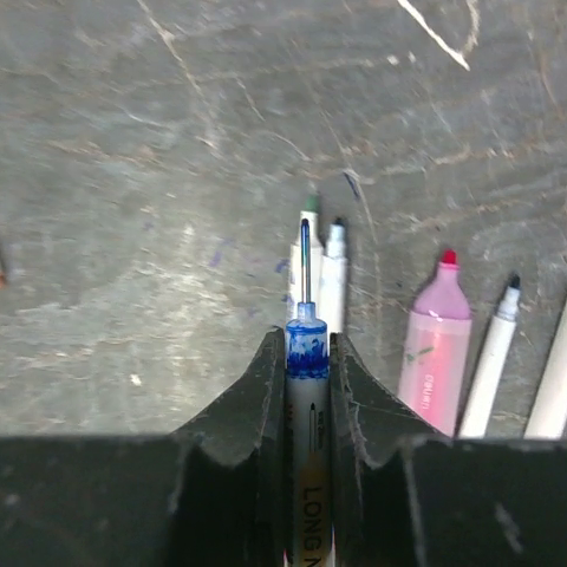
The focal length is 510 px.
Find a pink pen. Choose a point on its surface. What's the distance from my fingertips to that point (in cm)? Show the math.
Where the fingertips would meet: at (310, 342), depth ≈ 15.0 cm
Pink pen: at (438, 331), depth ≈ 19.3 cm
Forward = object depth - fingertip depth = 19.3 - 15.0 = 4.3 cm
Right of the fingertips ≈ 4.8 cm
Down from the fingertips ≈ 0.1 cm
Distance = √(forward² + right² + down²) = √(4.3² + 4.8² + 0.1²) = 6.4 cm
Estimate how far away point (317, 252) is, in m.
0.20
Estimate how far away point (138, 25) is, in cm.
20.1
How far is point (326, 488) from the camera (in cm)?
11.3
